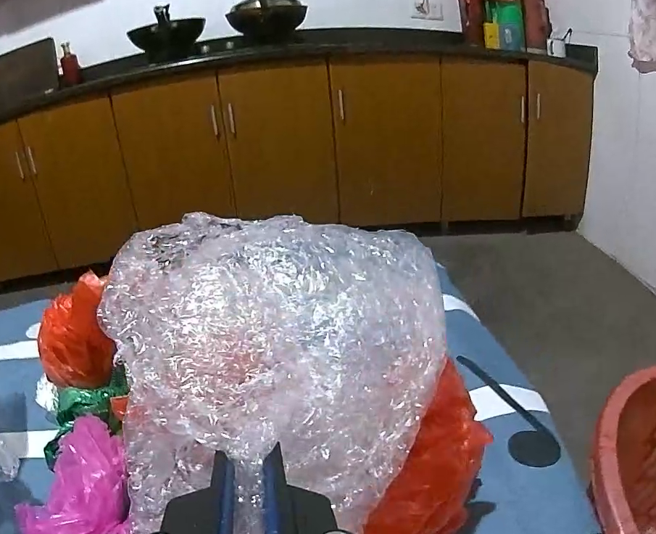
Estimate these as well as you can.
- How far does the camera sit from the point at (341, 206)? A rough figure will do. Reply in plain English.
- The range from the camera to the point at (341, 206) is 6 feet.
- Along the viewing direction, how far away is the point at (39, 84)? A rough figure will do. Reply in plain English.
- The distance between the camera and the point at (39, 84) comes out to 5 feet.
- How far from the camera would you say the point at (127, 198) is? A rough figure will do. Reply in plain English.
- The camera sees the point at (127, 198) at a depth of 5 feet.
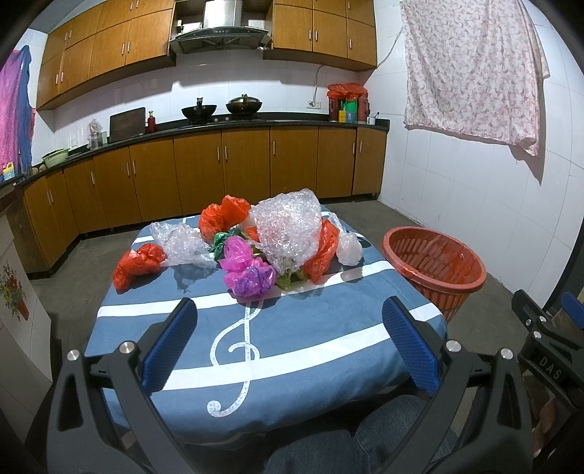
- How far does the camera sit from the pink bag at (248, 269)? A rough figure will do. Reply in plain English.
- The range from the camera to the pink bag at (248, 269) is 1 foot.
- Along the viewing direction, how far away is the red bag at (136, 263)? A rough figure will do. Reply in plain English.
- The distance between the camera and the red bag at (136, 263) comes out to 1 foot.
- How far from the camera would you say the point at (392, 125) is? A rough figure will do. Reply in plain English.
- The camera sees the point at (392, 125) at a depth of 6 feet.
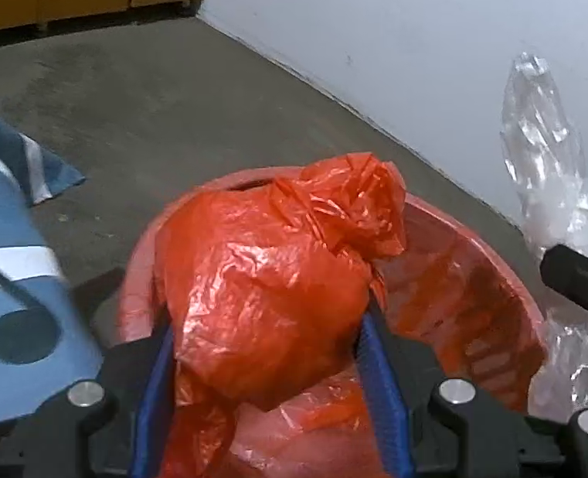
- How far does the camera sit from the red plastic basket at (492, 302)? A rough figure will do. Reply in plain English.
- The range from the camera to the red plastic basket at (492, 302) is 1 foot.
